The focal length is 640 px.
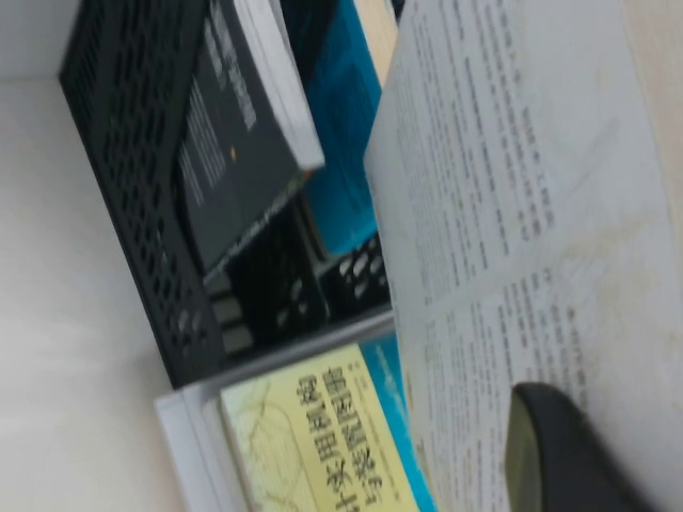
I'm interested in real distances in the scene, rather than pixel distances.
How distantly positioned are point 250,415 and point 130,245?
16.1cm

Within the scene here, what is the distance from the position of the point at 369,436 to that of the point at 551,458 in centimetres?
39.1

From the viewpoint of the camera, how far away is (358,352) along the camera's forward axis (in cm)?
48.1

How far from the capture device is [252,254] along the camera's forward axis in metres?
0.483

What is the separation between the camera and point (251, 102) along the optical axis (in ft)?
0.983

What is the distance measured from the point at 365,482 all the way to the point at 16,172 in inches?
13.56

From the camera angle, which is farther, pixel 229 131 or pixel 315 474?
pixel 315 474

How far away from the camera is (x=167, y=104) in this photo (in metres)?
0.370

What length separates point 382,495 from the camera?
449 mm

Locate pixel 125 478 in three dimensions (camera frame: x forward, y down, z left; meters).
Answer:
(0.449, 0.148, 0.146)

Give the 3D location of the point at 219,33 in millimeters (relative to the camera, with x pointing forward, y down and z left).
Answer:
(306, -109, 56)

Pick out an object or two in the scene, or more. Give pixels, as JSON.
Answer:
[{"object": "book", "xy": [534, 213]}]

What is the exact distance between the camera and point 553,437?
0.089 meters

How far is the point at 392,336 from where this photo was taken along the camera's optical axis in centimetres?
49.8

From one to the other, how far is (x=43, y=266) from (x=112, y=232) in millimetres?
58

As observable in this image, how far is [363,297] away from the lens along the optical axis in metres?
0.495

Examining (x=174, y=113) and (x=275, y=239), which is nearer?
(x=174, y=113)

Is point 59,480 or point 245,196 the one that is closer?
point 245,196
